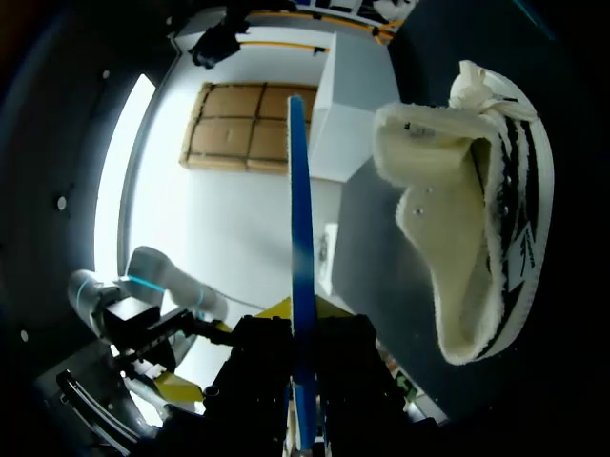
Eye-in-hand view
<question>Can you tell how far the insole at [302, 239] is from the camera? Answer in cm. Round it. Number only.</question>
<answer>9</answer>
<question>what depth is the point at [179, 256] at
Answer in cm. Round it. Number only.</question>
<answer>144</answer>
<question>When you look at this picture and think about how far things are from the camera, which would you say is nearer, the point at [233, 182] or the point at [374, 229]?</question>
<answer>point at [374, 229]</answer>
